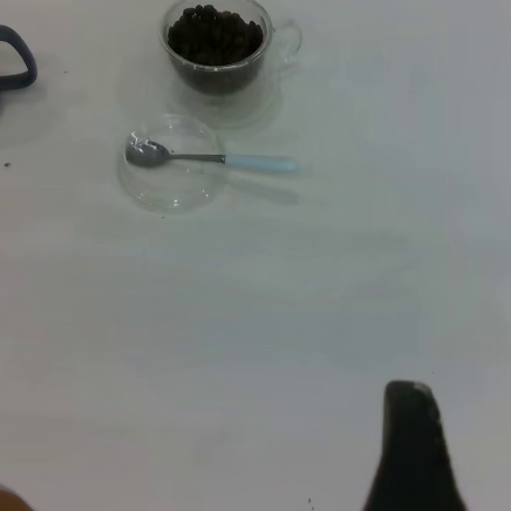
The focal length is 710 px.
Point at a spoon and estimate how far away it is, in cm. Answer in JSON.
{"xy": [142, 152], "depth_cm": 57.0}
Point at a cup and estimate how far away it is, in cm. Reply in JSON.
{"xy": [212, 80], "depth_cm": 55.2}
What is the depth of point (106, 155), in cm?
56.9
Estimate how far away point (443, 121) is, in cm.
60.6
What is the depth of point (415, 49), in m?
0.65
